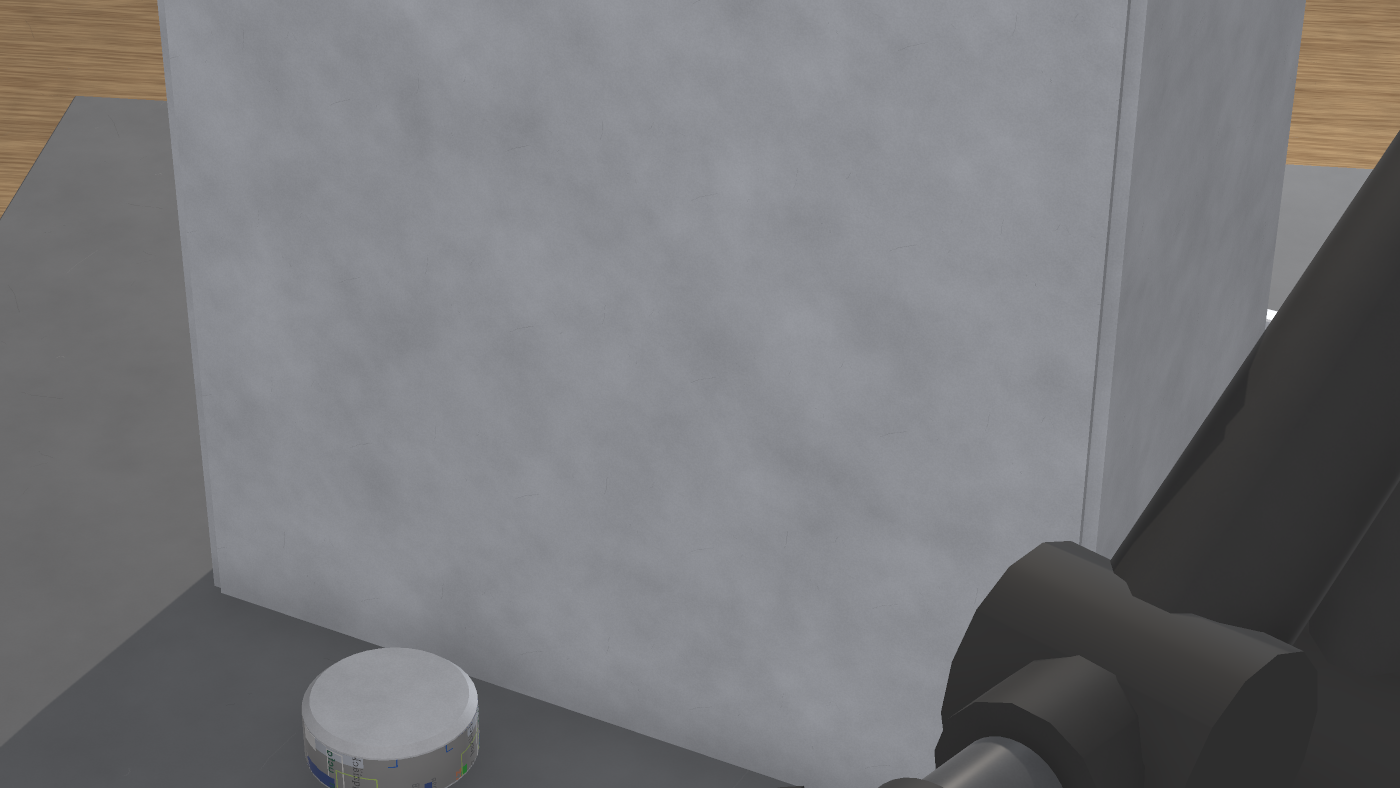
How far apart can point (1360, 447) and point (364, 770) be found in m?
0.56

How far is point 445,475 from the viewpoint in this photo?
1489mm

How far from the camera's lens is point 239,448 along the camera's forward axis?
154.8cm

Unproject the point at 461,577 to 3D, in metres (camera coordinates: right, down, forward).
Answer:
(-0.118, 0.091, 1.518)

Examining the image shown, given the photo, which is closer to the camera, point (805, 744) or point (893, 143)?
point (893, 143)

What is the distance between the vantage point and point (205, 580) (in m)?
1.62

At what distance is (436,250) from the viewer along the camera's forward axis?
4.660 ft

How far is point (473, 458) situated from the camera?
4.837ft

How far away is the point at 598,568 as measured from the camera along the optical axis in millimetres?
1471

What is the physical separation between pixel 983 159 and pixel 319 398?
1.325 ft

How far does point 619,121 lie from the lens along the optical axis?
1.33 m

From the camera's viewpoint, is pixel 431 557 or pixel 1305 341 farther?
pixel 431 557

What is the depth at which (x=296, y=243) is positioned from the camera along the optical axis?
4.790 ft

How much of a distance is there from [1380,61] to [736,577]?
260.1cm

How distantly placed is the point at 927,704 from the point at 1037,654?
35.6 centimetres

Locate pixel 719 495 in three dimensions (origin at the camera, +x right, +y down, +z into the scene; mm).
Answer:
(9, 47, 1412)

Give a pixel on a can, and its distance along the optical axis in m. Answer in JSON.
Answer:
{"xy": [391, 721], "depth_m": 1.464}

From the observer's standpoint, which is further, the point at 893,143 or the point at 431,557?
the point at 431,557
